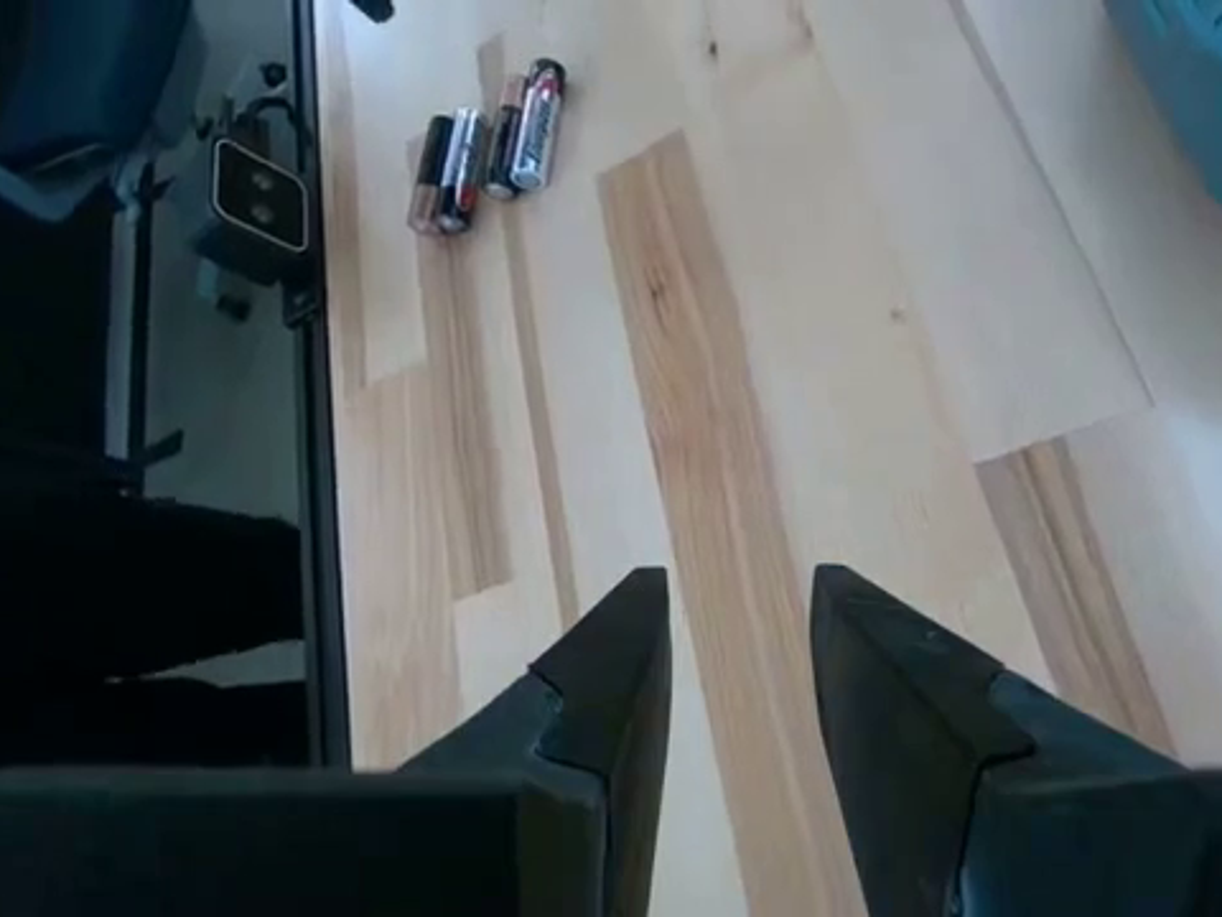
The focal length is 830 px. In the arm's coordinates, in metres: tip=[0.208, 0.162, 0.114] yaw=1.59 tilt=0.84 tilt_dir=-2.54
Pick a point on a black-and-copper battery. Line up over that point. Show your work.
Black-and-copper battery: at (505, 136)
Where the gripper would land: (948, 665)
Error right in the image ≈ -0.142 m
Error up in the image ≈ 0.206 m
Image right, in the arm's axes = (cos(yaw), sin(yaw)) = (cos(1.59), sin(1.59)) = (-0.019, 1.000)
Image up, in the arm's axes = (-sin(yaw), cos(yaw)) = (-1.000, -0.019)
Move = error right × image right + error up × image up = -0.142 × (-0.019, 1.000) + 0.206 × (-1.000, -0.019) = (-0.203, -0.146) m
Goal = tip + move = (0.208, 0.162) + (-0.203, -0.146) = (0.005, 0.016) m
Distance to move = √((-0.203)² + (-0.146)²) = 0.250 m
Lined up to begin with (within 0.02 m)? 0.250 ≥ 0.02, so no
